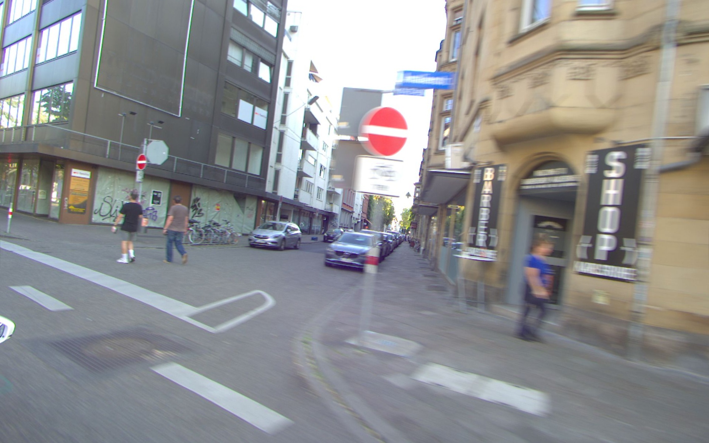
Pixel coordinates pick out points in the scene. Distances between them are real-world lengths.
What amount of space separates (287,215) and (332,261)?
20.9 metres

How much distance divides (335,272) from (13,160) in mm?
20248

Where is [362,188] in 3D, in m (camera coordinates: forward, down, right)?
(4.35, -0.50, 0.07)

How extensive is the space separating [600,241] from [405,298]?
418cm

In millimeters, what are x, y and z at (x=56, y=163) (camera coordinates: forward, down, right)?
(16908, -3045, -13897)

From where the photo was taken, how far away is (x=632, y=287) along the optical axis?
17.5ft

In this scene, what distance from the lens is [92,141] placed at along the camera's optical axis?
16.6 metres

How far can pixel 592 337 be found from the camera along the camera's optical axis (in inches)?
224

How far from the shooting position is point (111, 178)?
17.6m

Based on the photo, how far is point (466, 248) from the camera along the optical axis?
28.1 feet

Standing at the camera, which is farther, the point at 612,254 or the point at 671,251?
the point at 612,254

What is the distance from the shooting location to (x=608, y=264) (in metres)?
5.69

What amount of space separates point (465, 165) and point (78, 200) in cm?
1694

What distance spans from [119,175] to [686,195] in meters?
20.7

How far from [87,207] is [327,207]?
3575 cm

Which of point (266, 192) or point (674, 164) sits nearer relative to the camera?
point (674, 164)

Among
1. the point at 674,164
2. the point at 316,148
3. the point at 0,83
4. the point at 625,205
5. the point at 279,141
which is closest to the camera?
the point at 674,164

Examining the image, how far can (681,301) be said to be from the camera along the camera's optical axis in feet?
16.5

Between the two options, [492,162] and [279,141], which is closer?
[492,162]

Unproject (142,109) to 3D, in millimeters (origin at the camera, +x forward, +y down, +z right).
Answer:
(18290, -5870, -10708)

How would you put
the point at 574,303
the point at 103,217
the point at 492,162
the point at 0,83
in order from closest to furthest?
the point at 574,303 < the point at 492,162 < the point at 103,217 < the point at 0,83

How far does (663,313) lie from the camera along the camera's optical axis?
5.12m

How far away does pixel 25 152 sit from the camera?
49.2 ft
